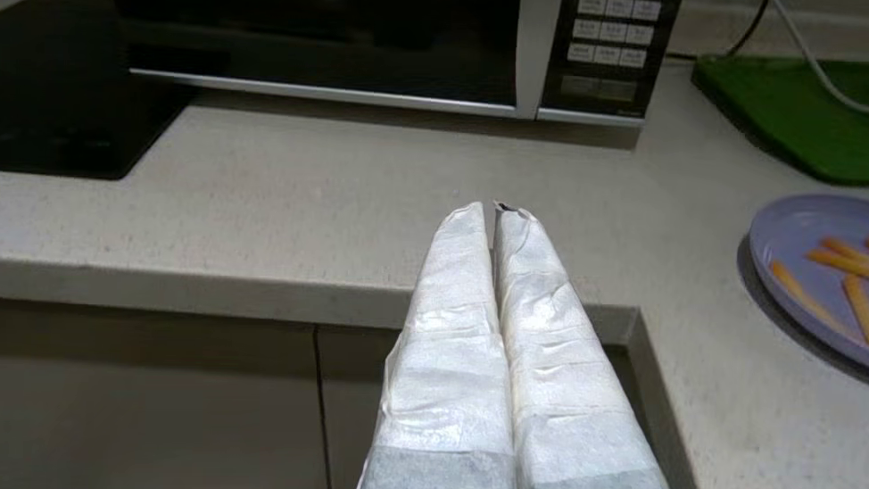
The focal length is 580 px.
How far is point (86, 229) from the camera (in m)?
0.414
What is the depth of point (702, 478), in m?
0.288
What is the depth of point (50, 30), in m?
0.646
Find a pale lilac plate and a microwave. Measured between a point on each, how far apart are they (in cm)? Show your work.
Pale lilac plate: pixel (801, 219), depth ≈ 44.7 cm
Microwave: pixel (508, 25), depth ≈ 46.8 cm
Offset in the image plane ≈ 27.9 cm
Depth offset = 46.8 - 44.7 = 2.1 cm
Straight-line distance = √(offset in the image plane² + depth offset²) = √(27.9² + 2.1²) = 28.0 cm
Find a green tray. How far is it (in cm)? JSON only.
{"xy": [853, 148], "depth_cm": 56.4}
